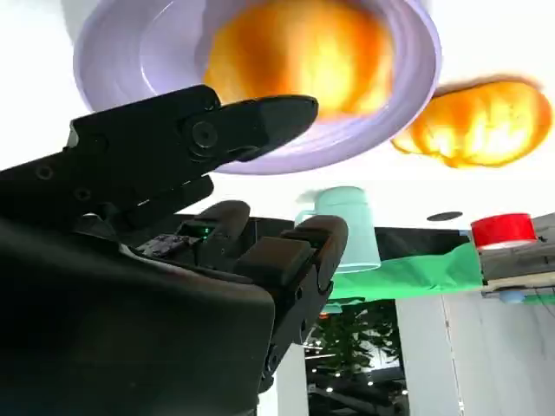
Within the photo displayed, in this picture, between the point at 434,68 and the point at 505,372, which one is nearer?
the point at 434,68

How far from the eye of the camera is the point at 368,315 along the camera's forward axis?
4.12 metres

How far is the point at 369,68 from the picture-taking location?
6.52 inches

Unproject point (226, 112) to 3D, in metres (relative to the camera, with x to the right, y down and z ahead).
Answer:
(-0.012, -0.024, 0.084)

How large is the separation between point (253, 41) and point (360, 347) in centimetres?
432.5

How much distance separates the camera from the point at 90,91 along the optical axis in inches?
7.03

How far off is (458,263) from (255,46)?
94.6cm

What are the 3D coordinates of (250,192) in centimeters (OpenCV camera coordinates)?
(-3.3, -2.2, 41.0)

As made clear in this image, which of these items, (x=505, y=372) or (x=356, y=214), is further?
(x=505, y=372)

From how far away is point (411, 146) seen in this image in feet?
0.82

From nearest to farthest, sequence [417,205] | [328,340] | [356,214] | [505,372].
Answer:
[356,214] < [417,205] < [505,372] < [328,340]

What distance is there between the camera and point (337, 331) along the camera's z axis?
13.259 feet

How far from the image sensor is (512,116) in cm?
21.3

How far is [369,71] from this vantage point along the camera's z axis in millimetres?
167

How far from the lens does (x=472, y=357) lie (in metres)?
2.19

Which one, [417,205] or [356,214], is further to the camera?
[417,205]

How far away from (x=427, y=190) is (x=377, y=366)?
411.0cm

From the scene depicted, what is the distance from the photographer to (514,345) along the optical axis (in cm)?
229.2

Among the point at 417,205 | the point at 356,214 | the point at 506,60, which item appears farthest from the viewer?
the point at 417,205

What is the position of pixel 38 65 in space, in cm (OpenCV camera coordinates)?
(-13.6, -8.3, 19.1)

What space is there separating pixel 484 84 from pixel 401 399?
4951mm

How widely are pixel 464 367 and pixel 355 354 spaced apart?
6.453ft

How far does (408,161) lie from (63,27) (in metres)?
0.29
